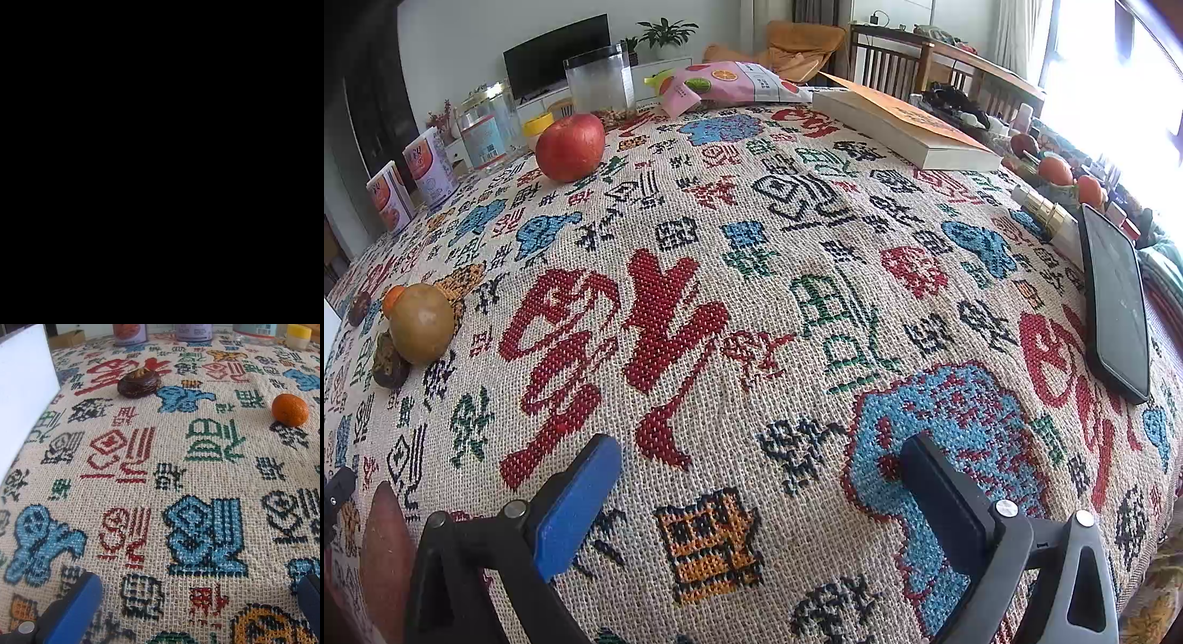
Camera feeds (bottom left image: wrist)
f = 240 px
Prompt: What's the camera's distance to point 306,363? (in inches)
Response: Somewhere near 11.7 in.

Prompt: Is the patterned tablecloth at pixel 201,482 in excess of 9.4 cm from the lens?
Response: yes

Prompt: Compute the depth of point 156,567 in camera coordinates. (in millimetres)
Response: It's about 118 mm away.

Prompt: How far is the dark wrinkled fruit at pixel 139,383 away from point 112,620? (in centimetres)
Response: My estimate is 20.3 cm.

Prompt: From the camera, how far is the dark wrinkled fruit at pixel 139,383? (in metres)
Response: Approximately 0.225 m.

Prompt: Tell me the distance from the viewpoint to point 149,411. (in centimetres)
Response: 21.7 cm or so.

